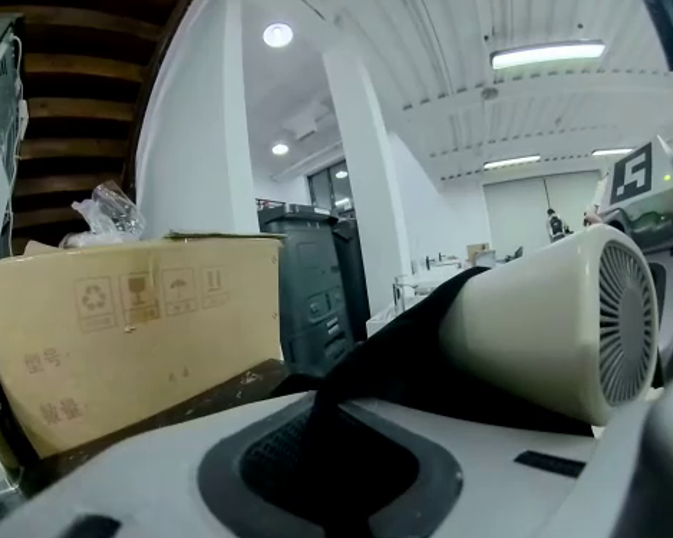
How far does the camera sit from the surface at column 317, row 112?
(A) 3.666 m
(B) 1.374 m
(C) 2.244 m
(A) 3.666 m

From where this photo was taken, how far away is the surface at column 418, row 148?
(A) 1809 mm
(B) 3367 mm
(B) 3367 mm

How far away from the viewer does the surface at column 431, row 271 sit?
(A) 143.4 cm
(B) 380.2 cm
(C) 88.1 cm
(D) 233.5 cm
(D) 233.5 cm

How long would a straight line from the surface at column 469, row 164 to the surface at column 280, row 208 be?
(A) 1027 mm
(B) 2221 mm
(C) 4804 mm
(C) 4804 mm

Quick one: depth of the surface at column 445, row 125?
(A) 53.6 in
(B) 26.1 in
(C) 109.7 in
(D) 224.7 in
(C) 109.7 in

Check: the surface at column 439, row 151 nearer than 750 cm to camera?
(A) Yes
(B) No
(A) Yes

